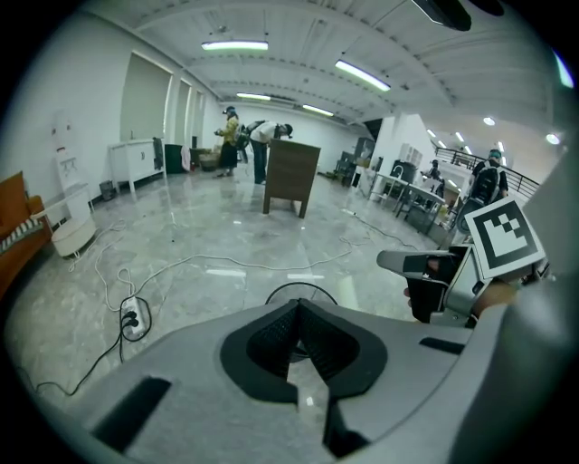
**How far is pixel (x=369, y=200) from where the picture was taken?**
3318 millimetres.

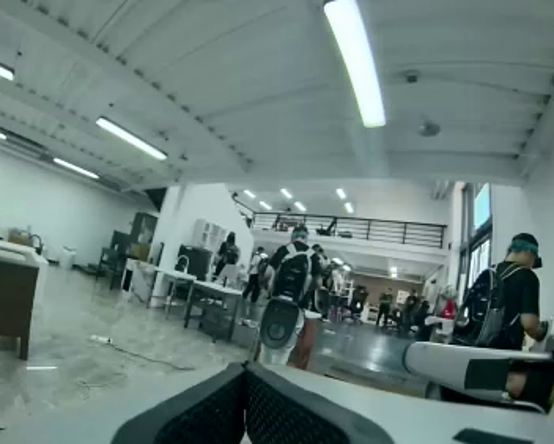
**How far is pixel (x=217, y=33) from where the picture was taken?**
1650 millimetres.

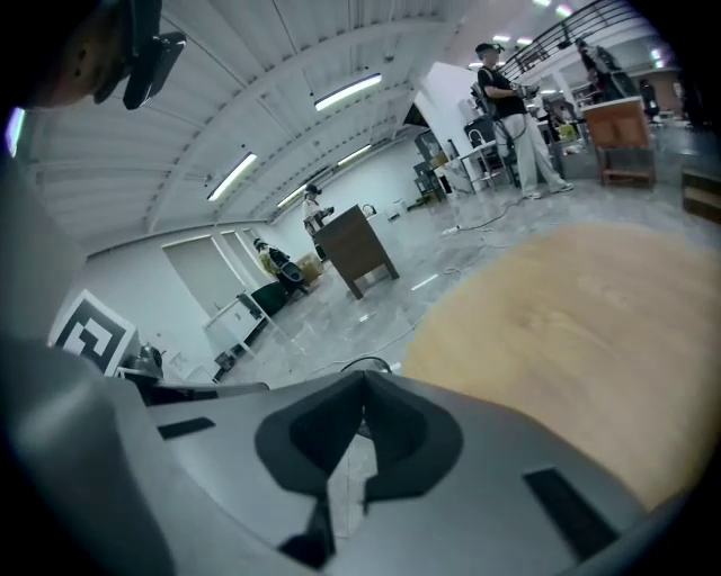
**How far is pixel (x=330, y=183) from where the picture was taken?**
4974 millimetres.

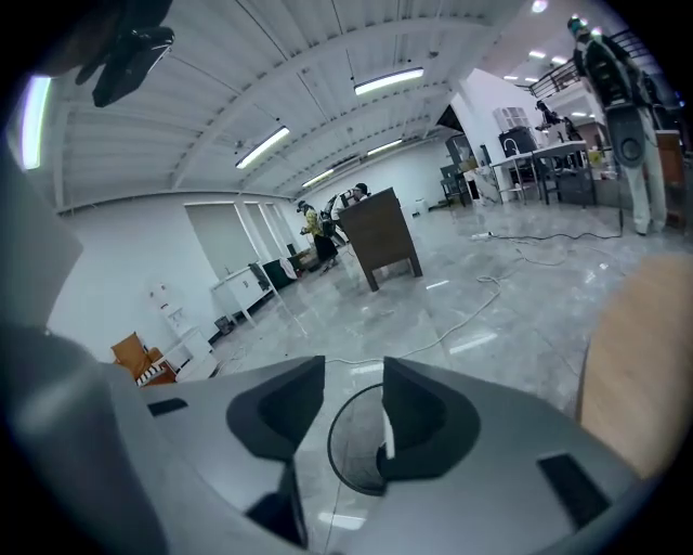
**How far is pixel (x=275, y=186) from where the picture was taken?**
4539 millimetres.

